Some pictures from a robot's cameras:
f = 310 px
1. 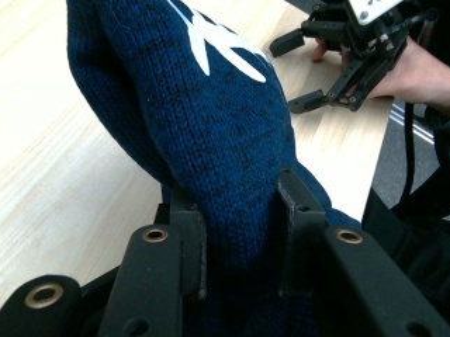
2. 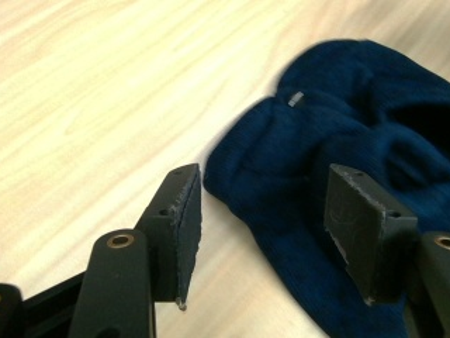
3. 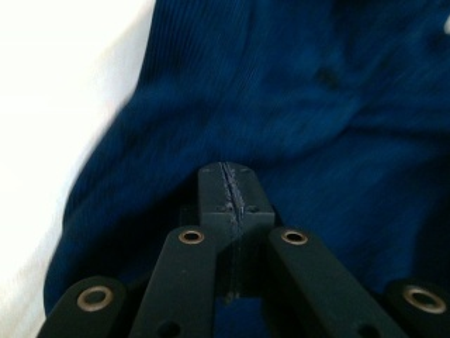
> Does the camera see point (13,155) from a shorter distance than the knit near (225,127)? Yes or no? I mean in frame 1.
no
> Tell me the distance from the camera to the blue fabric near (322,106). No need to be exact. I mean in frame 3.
I'd estimate 0.16 m.
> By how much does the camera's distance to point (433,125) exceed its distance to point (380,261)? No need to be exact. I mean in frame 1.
Looks like 0.34 m.
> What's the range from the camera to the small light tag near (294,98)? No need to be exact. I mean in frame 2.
0.20 m from the camera.
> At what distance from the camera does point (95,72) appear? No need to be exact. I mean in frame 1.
Looks like 0.09 m.
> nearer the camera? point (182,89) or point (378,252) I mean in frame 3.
Point (182,89), by the look of it.
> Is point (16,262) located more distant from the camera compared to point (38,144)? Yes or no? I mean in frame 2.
no
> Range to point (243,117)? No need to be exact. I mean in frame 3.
Depth: 0.14 m.
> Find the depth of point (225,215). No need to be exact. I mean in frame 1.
I'd say 0.08 m.
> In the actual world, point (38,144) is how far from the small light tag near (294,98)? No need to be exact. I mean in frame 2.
Best guess: 0.17 m.
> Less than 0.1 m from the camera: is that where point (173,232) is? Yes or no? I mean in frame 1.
yes
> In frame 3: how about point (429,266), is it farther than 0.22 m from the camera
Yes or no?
no
